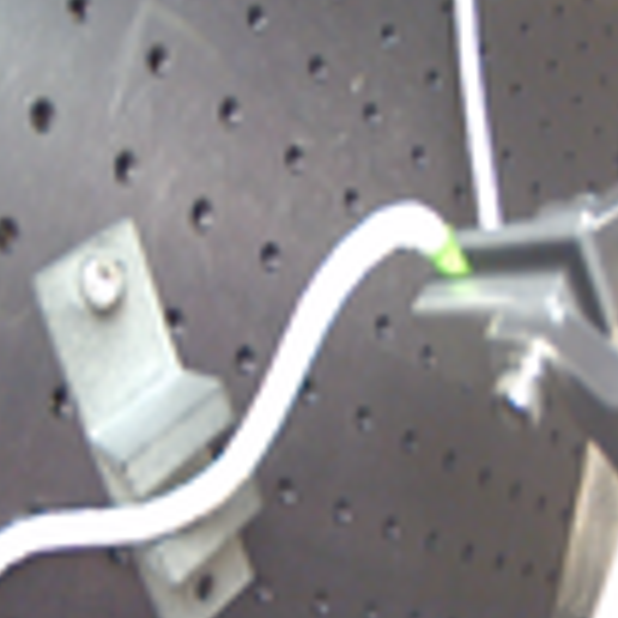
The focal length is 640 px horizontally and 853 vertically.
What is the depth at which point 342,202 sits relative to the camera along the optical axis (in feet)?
0.688

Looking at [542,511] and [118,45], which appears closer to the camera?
[118,45]

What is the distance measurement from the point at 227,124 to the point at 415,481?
0.120m

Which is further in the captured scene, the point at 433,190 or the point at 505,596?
the point at 505,596

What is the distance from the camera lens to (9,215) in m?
0.146

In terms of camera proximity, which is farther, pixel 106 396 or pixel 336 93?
pixel 336 93

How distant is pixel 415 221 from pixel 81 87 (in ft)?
0.303

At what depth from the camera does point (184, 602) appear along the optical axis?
0.173 metres

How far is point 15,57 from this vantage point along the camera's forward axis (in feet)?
0.476

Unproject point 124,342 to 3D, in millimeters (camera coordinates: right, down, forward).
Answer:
(-48, 7, 162)

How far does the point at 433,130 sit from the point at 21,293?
155mm

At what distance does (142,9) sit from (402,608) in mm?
182

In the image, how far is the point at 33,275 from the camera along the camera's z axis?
0.150 metres

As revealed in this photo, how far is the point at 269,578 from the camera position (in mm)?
195

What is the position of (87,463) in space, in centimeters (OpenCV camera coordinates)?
(-5.8, 3.1, 15.9)

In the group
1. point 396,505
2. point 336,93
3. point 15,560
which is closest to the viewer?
point 15,560

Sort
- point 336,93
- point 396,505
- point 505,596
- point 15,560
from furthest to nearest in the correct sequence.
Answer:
1. point 505,596
2. point 396,505
3. point 336,93
4. point 15,560

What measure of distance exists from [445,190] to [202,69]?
0.105 meters

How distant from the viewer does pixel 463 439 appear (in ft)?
0.818

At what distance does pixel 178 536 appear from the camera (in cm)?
14.5

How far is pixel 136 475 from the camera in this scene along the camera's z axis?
0.453 ft

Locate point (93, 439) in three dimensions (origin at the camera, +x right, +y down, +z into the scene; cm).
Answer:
(-5.5, 2.5, 15.6)
